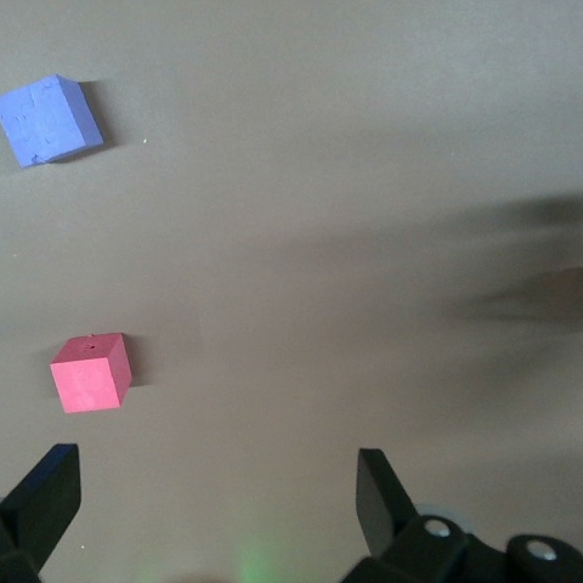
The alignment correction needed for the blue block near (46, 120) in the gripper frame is 16.1 centimeters to the left and 18.9 centimeters up.
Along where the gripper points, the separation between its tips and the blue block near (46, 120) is 24.7 centimeters.
